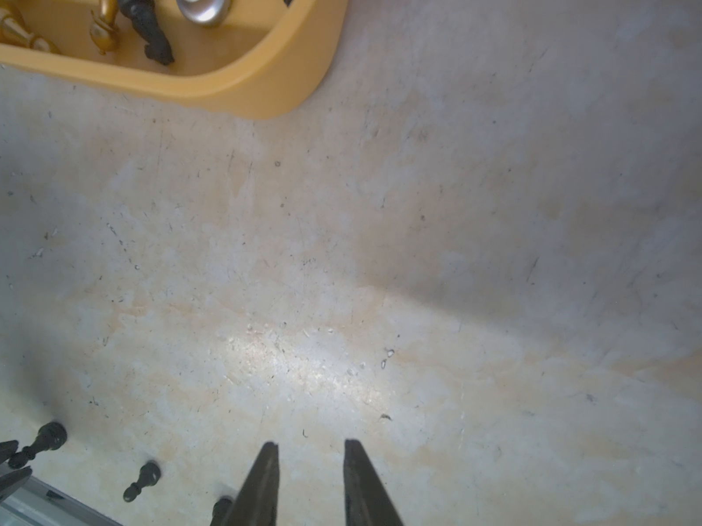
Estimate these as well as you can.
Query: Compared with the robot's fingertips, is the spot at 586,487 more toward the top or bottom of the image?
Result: Bottom
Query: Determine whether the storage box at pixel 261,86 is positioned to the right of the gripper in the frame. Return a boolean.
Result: False
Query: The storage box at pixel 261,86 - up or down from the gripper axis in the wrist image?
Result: Up
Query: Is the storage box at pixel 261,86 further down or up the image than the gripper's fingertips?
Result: Up
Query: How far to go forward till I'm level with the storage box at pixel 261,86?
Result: 5.7 cm
